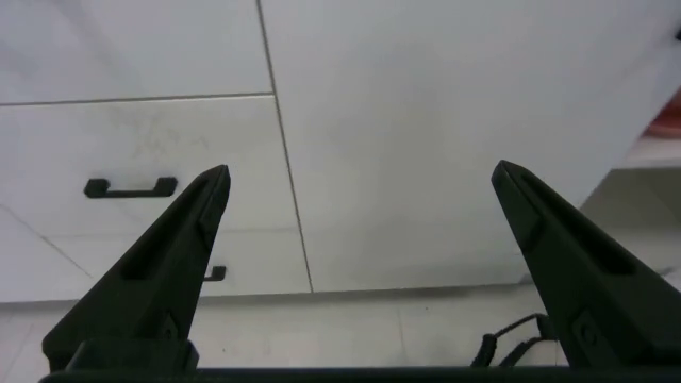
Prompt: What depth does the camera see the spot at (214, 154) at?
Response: 364 mm

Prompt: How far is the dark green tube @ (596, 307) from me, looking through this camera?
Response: not in view

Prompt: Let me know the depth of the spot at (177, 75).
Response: 295 mm

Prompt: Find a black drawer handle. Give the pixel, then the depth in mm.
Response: (131, 194), 384 mm

